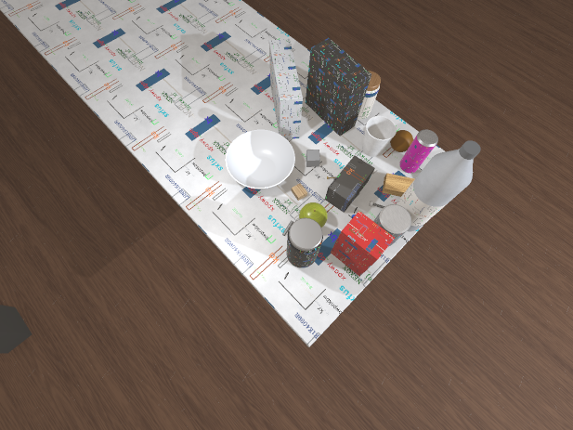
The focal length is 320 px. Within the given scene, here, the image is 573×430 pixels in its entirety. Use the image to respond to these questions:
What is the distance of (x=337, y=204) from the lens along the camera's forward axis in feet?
2.744

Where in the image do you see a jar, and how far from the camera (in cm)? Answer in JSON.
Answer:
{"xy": [304, 242], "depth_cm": 65.2}

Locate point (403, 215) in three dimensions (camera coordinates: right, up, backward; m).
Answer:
(0.270, -0.002, -0.727)

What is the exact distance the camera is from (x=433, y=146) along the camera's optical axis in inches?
30.75

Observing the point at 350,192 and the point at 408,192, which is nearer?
the point at 408,192

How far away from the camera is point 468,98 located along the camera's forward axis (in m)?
1.816

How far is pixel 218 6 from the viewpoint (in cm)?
116.7

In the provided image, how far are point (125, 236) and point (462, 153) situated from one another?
1392 mm

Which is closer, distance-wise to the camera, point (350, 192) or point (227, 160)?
point (350, 192)

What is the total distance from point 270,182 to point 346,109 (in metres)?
0.281

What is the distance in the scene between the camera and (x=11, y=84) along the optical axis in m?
1.800

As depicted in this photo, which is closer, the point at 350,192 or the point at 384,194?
the point at 350,192

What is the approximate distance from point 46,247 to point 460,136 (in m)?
2.117

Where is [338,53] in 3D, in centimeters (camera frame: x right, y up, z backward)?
(13.2, 41.1, -80.8)

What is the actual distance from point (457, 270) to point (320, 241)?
1.037 m

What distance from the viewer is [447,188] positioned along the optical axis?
616 millimetres

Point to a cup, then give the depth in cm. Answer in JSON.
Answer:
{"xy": [380, 131], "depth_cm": 90.1}

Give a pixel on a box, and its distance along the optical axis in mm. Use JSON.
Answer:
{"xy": [335, 85], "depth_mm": 823}

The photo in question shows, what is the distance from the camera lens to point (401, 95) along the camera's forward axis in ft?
5.967

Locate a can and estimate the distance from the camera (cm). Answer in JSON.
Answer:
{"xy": [394, 220], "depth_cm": 72.2}

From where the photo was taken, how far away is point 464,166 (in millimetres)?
584
